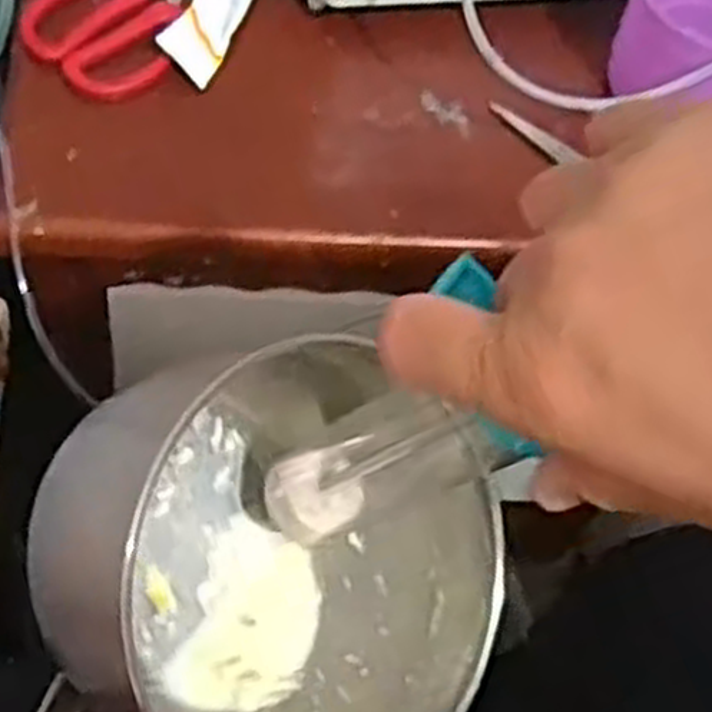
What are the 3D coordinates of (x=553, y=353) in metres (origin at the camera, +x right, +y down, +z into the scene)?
(0.040, -0.001, 0.241)

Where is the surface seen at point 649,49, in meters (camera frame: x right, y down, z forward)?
(0.159, -0.168, 0.640)

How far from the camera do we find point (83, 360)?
0.686 m

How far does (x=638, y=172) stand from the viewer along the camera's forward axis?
0.241 meters

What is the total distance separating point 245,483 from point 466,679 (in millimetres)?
111

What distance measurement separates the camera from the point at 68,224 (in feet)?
1.975

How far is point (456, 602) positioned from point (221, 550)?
0.092 metres

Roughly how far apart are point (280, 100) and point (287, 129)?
0.059 ft

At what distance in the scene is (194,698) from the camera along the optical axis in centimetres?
41.0

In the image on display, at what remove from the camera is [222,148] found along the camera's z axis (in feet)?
2.141

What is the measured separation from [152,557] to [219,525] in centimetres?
3.1

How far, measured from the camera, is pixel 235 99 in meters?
0.659

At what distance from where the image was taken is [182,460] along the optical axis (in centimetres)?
42.0

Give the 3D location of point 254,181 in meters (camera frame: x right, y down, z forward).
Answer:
(-0.059, -0.101, 0.654)

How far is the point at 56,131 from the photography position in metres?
0.616

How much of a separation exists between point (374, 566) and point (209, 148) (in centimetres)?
31.0

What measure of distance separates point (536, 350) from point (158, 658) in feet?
0.760

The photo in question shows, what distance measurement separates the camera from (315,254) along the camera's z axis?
24.34 inches
